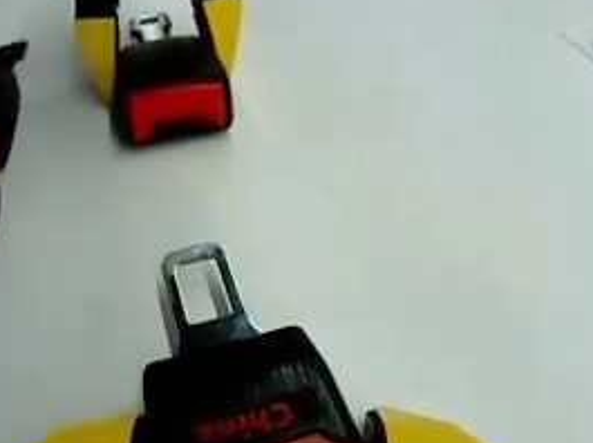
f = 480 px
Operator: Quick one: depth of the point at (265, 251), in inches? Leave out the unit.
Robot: 7.0
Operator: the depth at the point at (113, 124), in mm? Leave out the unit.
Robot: 234
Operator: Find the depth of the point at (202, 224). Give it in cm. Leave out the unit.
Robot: 18.8
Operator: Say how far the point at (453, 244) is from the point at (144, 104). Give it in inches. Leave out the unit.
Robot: 5.7
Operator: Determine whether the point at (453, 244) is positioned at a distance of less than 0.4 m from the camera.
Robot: Yes.
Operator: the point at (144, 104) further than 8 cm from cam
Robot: Yes.
